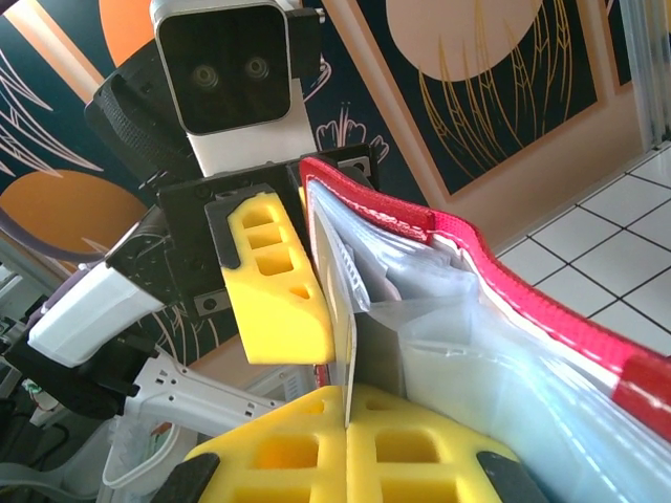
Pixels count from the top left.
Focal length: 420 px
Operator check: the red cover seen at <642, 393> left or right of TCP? right
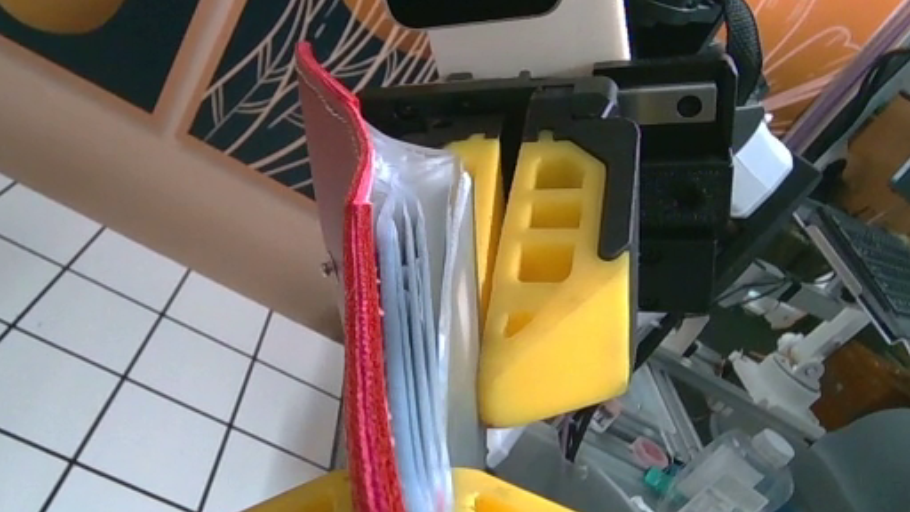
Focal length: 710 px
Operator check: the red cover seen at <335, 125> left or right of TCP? left
